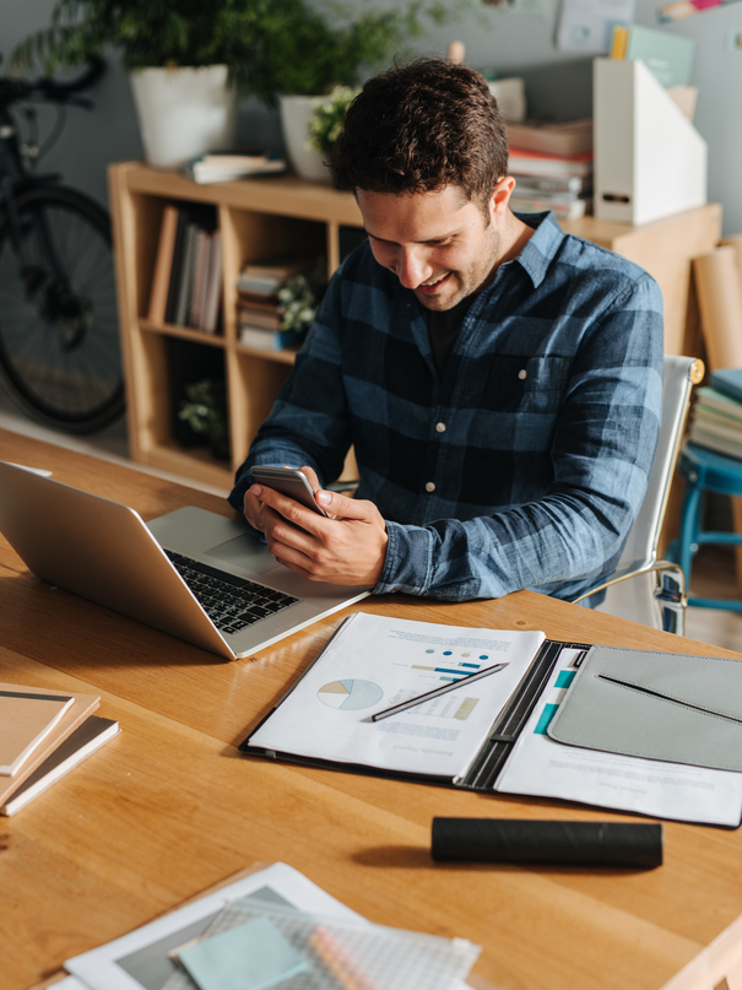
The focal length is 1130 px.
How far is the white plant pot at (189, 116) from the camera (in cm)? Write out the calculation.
Opposite edges: (136, 112), (235, 112)
Real span parallel to the image plane ≈ 26.6 cm
Span in pixels = 235 - 136 = 99 px
Distance from the camera = focal length · real span / span in pixels = 1130 · 26.6 / 99 = 303.6 cm
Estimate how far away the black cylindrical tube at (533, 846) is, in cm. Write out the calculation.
Opposite edges: (431, 840), (662, 846)
Real span parallel to the image plane ≈ 15.6 cm
Span in pixels = √((662 - 431)² + (846 - 840)²) = 231 px
Distance from the camera = focal length · real span / span in pixels = 1130 · 15.6 / 231 = 76.3 cm
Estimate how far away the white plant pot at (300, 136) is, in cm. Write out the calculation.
Opposite edges: (302, 96), (309, 181)
Real span parallel to the image plane ≈ 21.6 cm
Span in pixels = √((309 - 302)² + (181 - 96)²) = 85 px
Distance from the camera = focal length · real span / span in pixels = 1130 · 21.6 / 85 = 287.2 cm
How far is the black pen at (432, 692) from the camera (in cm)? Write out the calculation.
Opposite edges: (371, 720), (507, 662)
Real span parallel to the image plane ≈ 12.6 cm
Span in pixels = √((507 - 371)² + (720 - 662)²) = 148 px
Distance from the camera = focal length · real span / span in pixels = 1130 · 12.6 / 148 = 96.2 cm
